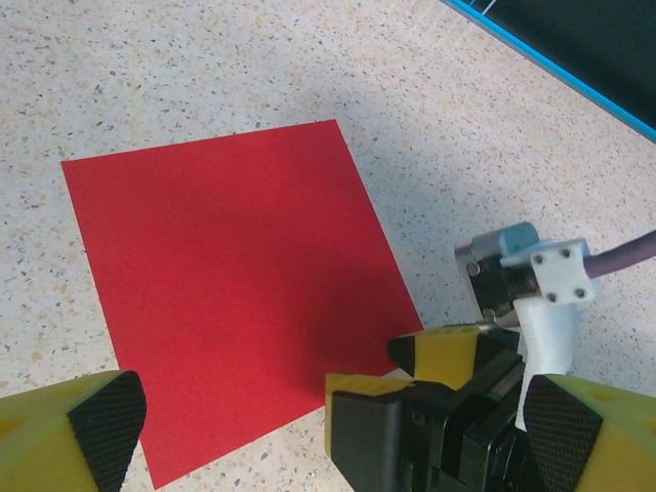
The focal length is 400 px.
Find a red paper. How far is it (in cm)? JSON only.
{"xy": [249, 282], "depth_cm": 25.2}
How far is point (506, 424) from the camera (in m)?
0.149
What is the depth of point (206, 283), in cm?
24.3
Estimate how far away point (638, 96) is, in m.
0.475
